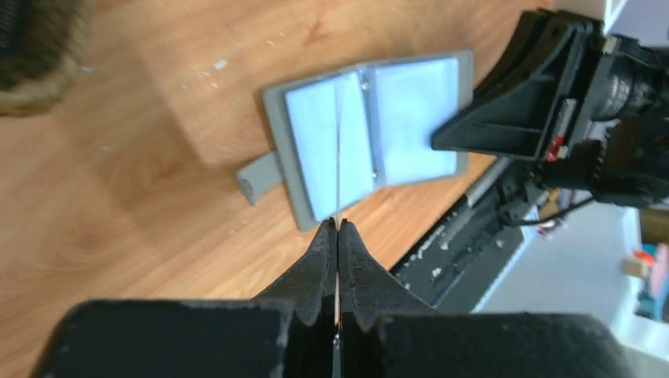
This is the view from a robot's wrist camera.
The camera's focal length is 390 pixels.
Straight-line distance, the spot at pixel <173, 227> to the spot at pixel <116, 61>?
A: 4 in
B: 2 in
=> A
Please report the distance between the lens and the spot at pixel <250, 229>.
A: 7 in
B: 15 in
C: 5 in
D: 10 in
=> D
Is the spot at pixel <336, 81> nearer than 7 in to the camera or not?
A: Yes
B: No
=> B
